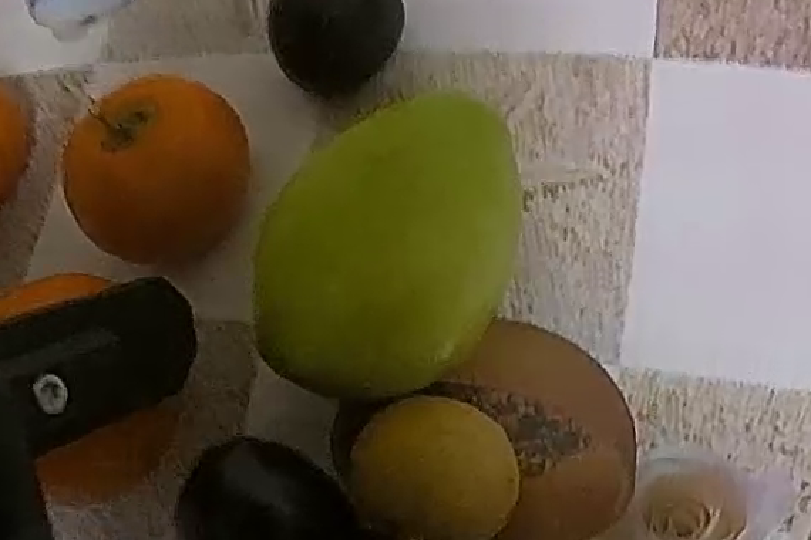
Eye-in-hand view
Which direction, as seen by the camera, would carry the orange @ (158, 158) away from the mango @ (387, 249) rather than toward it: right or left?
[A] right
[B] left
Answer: B
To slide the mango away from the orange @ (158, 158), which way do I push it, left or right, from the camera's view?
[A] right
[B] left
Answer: A
